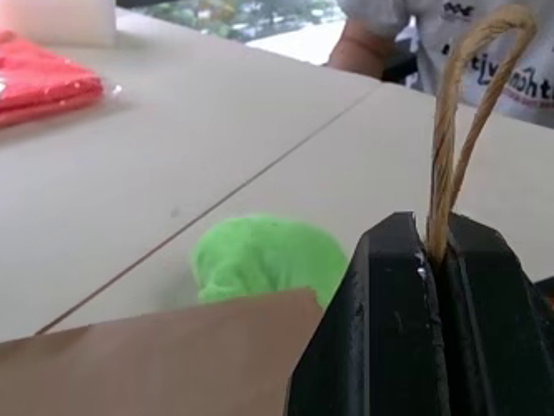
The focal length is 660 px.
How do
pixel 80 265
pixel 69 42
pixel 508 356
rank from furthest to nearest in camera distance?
pixel 69 42
pixel 80 265
pixel 508 356

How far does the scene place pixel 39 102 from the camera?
0.576 m

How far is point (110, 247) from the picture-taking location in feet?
1.411

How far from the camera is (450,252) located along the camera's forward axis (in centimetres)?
7.8

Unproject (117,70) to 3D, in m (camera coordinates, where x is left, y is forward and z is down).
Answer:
(0.167, 0.712, -0.146)

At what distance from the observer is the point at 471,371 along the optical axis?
62 millimetres

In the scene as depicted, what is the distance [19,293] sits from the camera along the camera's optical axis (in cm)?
38.6

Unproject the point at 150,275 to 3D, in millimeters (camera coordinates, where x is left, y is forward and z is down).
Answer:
(75, 407, 41)

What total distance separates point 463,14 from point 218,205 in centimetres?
49.1

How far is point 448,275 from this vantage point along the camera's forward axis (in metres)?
0.075

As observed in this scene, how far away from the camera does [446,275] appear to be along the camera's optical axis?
75mm

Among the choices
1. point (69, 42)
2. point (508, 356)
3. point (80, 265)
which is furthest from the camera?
point (69, 42)

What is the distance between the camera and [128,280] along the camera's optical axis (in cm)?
40.2

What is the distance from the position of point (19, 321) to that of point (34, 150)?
0.209m

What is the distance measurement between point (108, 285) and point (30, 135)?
0.218 metres

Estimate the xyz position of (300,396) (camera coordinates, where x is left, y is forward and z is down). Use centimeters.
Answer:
(-0.2, 6.4, 1.8)

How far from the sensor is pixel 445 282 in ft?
0.247

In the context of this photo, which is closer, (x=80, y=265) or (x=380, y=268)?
(x=380, y=268)

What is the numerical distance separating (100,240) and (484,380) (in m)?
0.398

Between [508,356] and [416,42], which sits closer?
[508,356]

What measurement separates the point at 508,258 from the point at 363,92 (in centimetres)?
69.2

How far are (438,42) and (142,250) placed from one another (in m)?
0.567

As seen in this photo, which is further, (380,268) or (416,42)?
(416,42)
